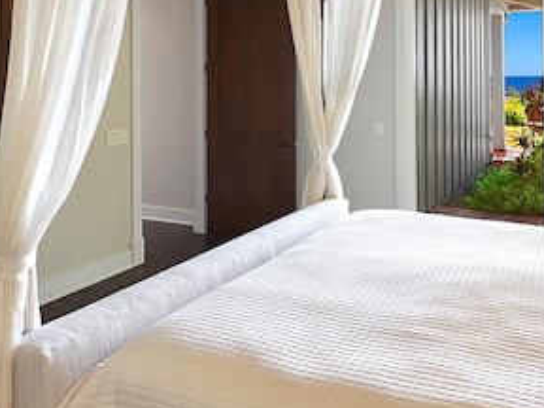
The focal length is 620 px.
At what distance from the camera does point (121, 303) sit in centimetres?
177

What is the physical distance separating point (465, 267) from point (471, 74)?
5386 mm

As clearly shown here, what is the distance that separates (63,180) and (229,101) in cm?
374

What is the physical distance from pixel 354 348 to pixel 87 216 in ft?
11.0

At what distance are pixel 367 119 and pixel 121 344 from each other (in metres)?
3.40

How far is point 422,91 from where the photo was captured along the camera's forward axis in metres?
5.21

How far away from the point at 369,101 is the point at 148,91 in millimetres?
2604

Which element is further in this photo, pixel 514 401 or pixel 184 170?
pixel 184 170

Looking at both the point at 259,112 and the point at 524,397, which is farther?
the point at 259,112

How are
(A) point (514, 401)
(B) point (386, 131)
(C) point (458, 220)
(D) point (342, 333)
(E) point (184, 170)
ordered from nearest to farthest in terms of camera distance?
(A) point (514, 401)
(D) point (342, 333)
(C) point (458, 220)
(B) point (386, 131)
(E) point (184, 170)

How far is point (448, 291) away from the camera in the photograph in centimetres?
186

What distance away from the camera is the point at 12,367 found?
5.19 feet

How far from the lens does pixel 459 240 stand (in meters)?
2.47

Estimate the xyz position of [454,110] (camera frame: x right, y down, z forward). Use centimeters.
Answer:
(194, -99, 638)

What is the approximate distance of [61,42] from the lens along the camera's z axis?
1659mm

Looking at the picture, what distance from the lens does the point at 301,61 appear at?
3.08 metres

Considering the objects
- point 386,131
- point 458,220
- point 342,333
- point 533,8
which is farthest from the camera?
point 533,8

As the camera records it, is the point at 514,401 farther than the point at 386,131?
No

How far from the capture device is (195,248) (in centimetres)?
553

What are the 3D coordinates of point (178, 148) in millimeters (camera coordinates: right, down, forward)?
(-921, -573, 6390)

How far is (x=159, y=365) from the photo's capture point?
4.76ft

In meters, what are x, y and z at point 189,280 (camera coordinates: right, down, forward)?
(-0.25, 0.23, 1.99)

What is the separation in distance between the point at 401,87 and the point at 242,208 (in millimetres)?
1746
